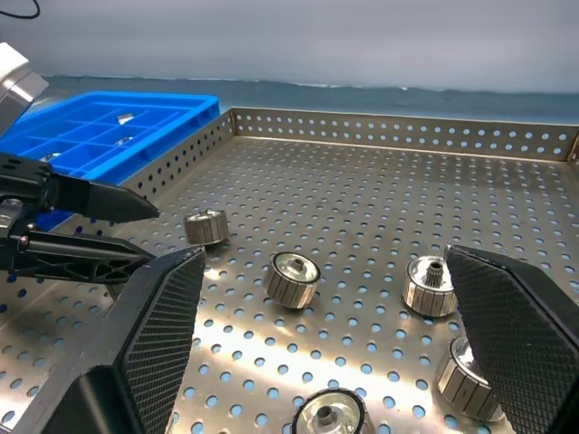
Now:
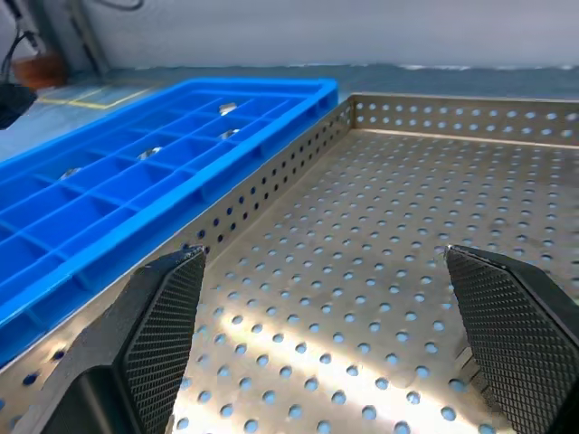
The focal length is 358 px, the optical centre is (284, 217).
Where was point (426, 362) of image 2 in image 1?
[253, 293]
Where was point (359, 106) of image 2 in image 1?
[238, 117]
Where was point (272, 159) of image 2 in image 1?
[157, 160]
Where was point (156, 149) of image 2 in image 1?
[55, 154]
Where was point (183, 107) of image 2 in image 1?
[84, 116]
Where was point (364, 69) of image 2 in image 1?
[254, 84]
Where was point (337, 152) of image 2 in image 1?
[219, 155]
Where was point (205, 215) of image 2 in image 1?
hidden
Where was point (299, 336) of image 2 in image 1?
hidden
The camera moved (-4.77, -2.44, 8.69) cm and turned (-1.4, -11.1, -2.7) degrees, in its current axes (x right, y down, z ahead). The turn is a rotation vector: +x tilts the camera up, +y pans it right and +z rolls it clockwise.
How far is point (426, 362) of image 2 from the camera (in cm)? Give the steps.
In image 1: (253, 293)
Lens distortion: small
Without the rotation = (253, 293) rotated by (1.4, 11.1, 2.7) degrees = (319, 284)
Shift in x = 319 - 426 = -107 px
Pixels from centre = 319 - 284 = 35 px
Depth = (focal length · move right - pixels from centre · move ahead) / shift = (358 · (-4.77) - 35 · 8.69) / (-107) = (-1707.66 - 304.15) / (-107) = -2011.81 / (-107) = 18.8 cm
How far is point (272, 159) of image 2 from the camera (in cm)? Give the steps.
In image 1: (157, 160)
Lens distortion: small
Without the rotation = (157, 160) rotated by (1.4, 11.1, 2.7) degrees = (233, 150)
Shift in x = 233 - 272 = -39 px
Pixels from centre = 233 - 284 = -51 px
Depth = (focal length · move right - pixels from centre · move ahead) / shift = (358 · (-4.77) - (-51) · 8.69) / (-39) = (-1707.66 - (-443.19)) / (-39) = -1264.47 / (-39) = 32.4 cm
